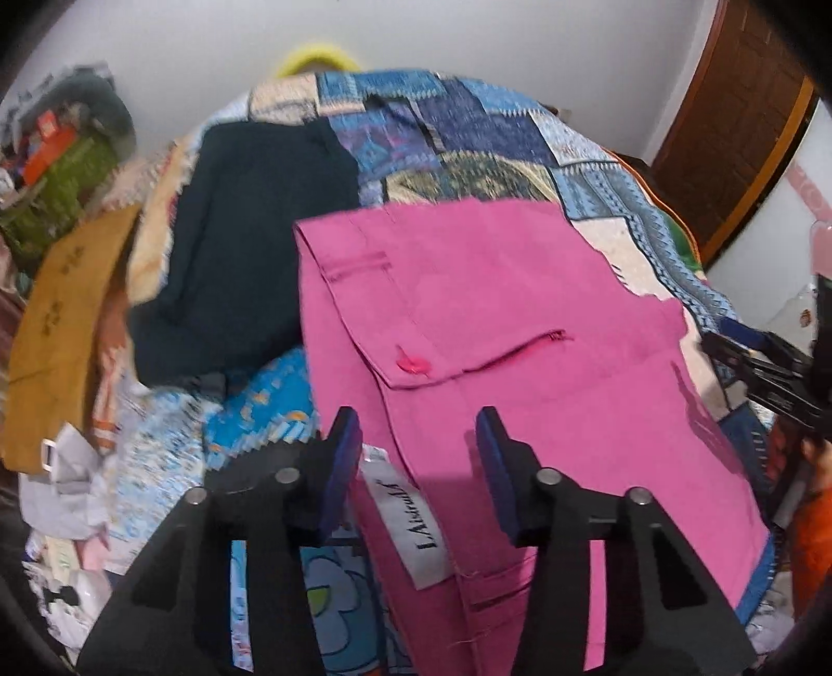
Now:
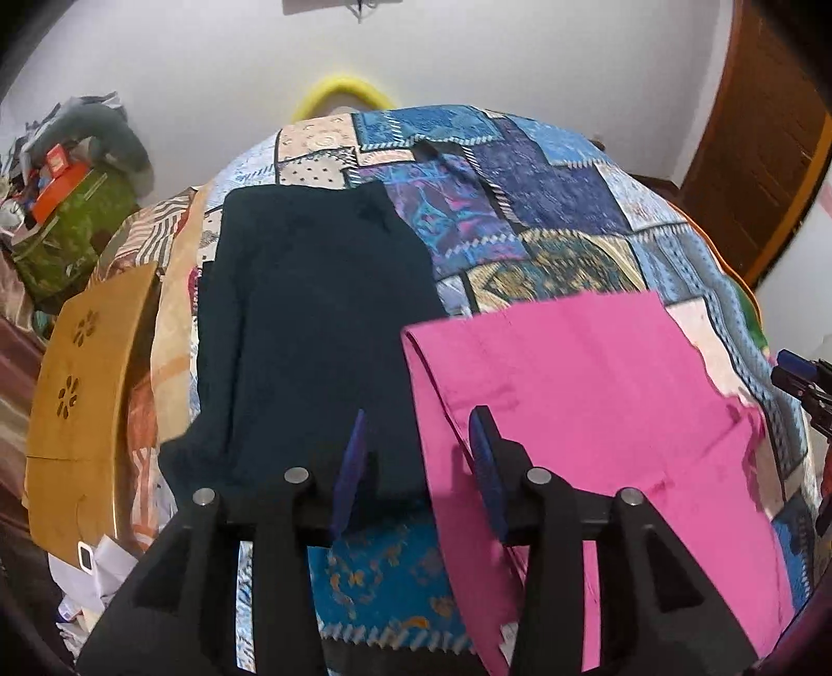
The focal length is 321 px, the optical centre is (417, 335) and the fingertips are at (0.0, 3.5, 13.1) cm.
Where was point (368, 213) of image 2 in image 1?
[315, 139]
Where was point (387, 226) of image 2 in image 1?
[328, 149]
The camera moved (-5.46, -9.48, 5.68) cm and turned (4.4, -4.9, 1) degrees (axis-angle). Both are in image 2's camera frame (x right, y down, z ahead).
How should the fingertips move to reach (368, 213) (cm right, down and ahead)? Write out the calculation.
Same point in image 1: (315, 139)
Lens distortion: too large to triangulate
Depth by eye: about 29.0 cm
Right of the camera: about -4.7 cm
Down from the camera: about -11.7 cm
From the fingertips = (right, down, depth) - fingertips = (-4.7, -11.7, 29.0) - (0.0, 3.5, 13.1) = (-4.7, -15.2, 15.9) cm
Would closing now pinch that exact spot? no
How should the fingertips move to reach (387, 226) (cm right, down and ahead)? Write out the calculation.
Same point in image 1: (328, 149)
Lens distortion: too large to triangulate
Depth by eye: about 28.7 cm
Right of the camera: about -2.8 cm
Down from the camera: about -10.1 cm
From the fingertips = (right, down, depth) - fingertips = (-2.8, -10.1, 28.7) - (0.0, 3.5, 13.1) = (-2.8, -13.6, 15.6) cm
Would closing now pinch that exact spot? no
